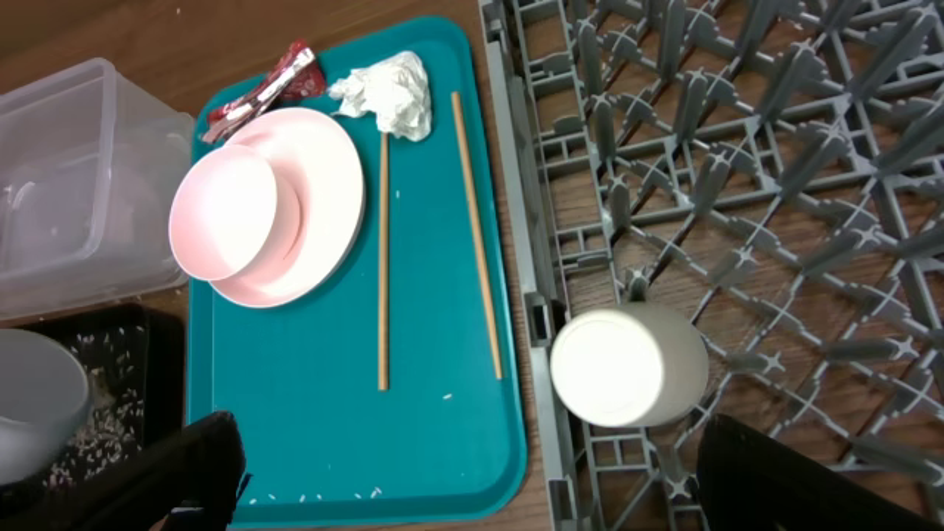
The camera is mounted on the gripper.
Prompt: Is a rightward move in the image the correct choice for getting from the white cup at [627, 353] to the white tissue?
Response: no

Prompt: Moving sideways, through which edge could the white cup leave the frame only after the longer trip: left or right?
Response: left

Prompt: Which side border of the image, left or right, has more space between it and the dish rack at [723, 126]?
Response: left

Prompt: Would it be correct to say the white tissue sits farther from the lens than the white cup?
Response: yes

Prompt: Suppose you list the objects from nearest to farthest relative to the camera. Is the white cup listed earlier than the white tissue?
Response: yes

